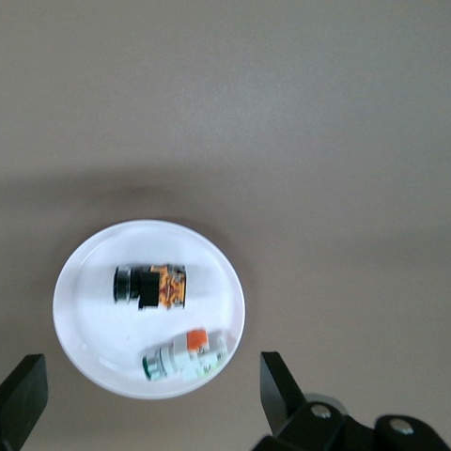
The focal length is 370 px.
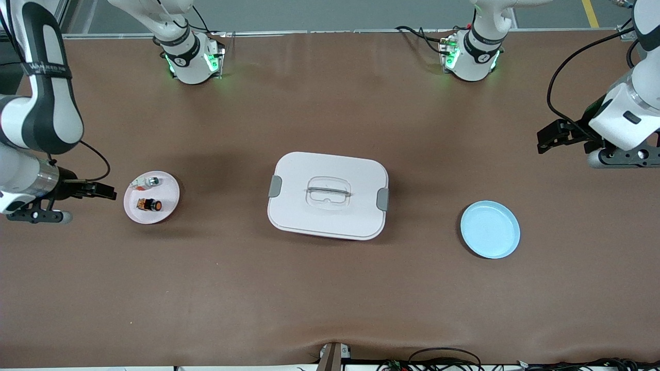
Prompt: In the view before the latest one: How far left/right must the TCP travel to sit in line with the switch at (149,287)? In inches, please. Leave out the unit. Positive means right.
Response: -0.5

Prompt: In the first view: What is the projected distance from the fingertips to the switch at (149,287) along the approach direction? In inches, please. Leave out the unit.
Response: 6.7

